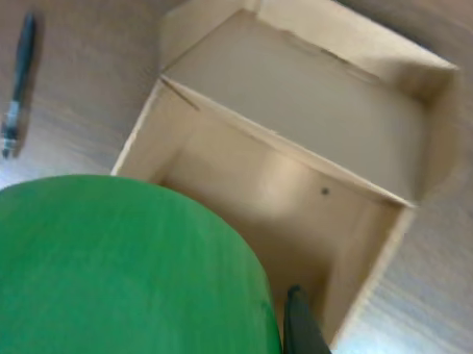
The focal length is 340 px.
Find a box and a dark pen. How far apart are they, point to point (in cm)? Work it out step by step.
Box: at (295, 129), depth ≈ 23.1 cm
Dark pen: at (26, 42), depth ≈ 32.5 cm
Gap across the image ≈ 27.2 cm
Depth gap = 32.5 - 23.1 = 9.4 cm
Straight-line distance = √(gap across the image² + depth gap²) = √(27.2² + 9.4²) = 28.8 cm
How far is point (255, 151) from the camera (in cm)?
32.4
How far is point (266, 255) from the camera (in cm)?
32.7
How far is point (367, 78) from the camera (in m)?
0.301
